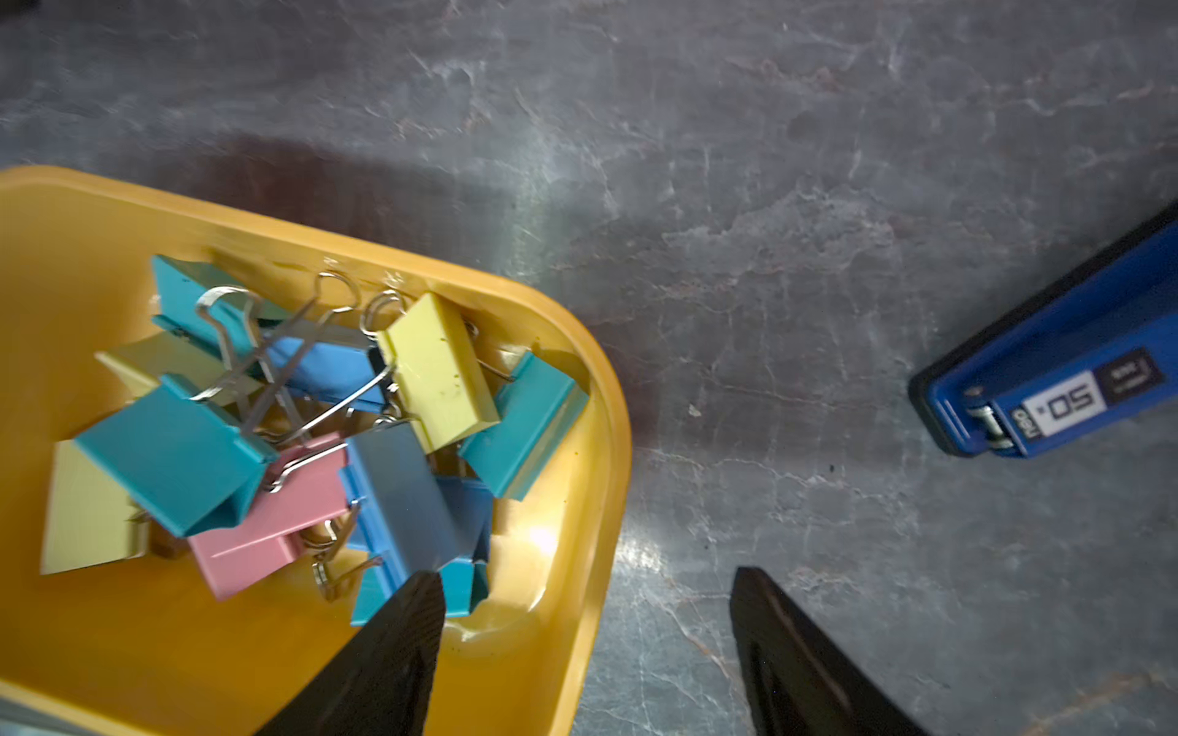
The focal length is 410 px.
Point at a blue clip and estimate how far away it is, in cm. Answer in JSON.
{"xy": [542, 402], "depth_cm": 16.5}
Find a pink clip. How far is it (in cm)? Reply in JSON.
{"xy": [243, 553], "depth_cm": 17.4}
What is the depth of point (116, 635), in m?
0.162
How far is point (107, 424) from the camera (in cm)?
13.8
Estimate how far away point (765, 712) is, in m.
0.079
